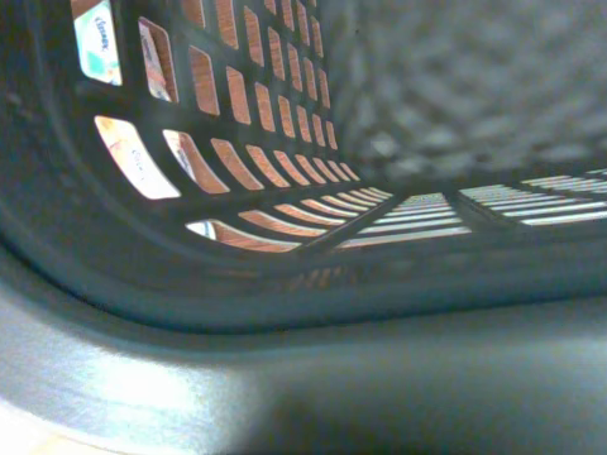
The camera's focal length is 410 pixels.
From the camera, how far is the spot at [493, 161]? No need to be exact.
About 267 mm.
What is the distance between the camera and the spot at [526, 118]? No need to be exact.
About 259 mm.
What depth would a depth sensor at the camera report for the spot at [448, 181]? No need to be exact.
About 276 mm.
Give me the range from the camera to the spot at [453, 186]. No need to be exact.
About 275 mm.
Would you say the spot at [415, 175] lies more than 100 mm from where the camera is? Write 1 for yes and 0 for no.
1
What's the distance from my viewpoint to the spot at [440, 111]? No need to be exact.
About 276 mm.
